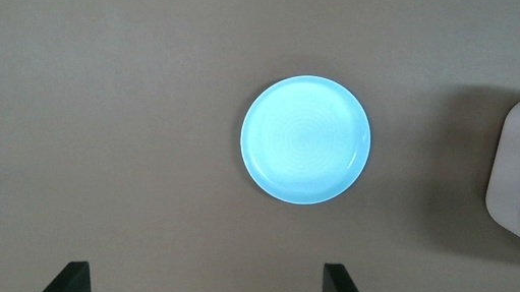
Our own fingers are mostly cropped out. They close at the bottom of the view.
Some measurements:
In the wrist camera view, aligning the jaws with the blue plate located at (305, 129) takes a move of 118 millimetres to the right and 36 millimetres up.
